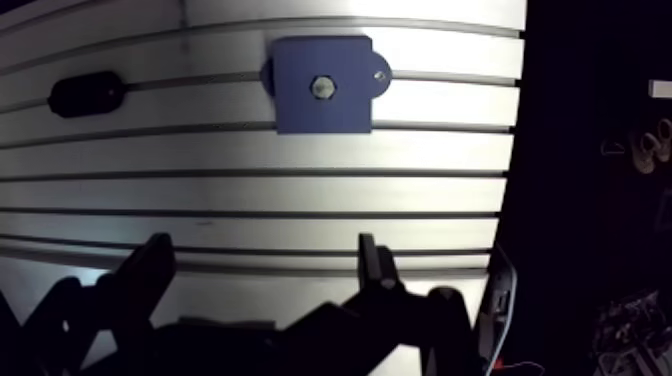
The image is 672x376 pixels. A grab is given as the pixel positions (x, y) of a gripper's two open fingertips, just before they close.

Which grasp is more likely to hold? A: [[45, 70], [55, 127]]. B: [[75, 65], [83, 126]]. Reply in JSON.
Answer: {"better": "B", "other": "slips"}

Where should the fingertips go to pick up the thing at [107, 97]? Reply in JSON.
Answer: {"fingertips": [[83, 66], [91, 123]]}

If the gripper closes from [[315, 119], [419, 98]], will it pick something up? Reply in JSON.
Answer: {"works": false, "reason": "finger_hits_object"}

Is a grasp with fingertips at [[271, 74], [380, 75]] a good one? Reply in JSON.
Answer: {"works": true}

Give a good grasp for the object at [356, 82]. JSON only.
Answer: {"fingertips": [[271, 80], [380, 80]]}

